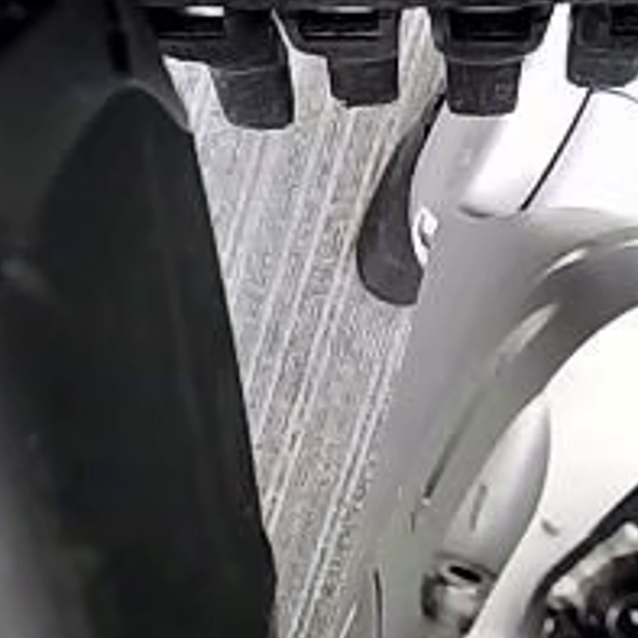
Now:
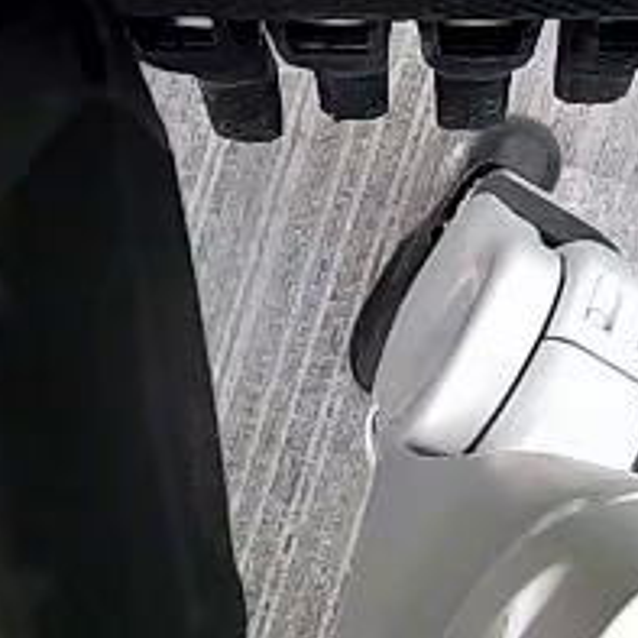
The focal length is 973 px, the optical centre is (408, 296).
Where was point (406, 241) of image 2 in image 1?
[403, 142]
